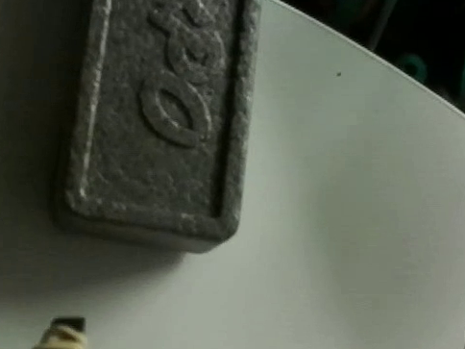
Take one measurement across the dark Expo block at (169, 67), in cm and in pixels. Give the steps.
Physical size ≈ 4.9 cm
Edge pixels: (81, 58), (252, 76)
Size in the image = √((252 − 81)² + (76 − 58)²) = 172 px
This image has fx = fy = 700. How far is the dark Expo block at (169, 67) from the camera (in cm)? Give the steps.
Distance = focal length × physical size / size in the image = 700 × 4.9 / 172 = 19.9 cm
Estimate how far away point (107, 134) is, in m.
0.19
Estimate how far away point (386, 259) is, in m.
0.23
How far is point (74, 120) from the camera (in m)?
0.19
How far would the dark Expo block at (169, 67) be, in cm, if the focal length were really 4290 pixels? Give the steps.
Distance = focal length × physical size / size in the image = 4290 × 4.9 / 172 = 122.2 cm
